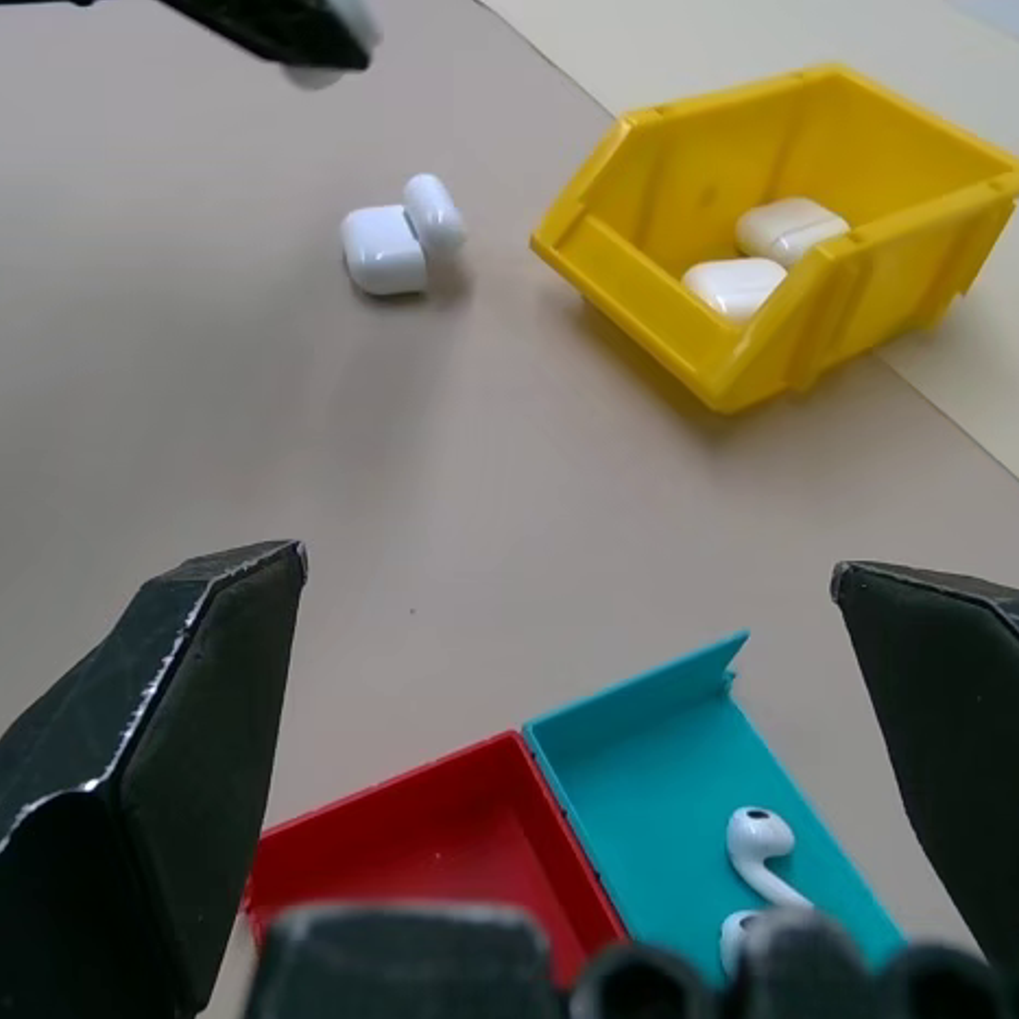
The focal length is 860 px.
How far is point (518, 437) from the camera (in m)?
0.316
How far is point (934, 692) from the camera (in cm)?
8.1
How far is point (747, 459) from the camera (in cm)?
31.7
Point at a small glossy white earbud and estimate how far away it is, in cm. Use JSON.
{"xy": [758, 836], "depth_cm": 21.0}
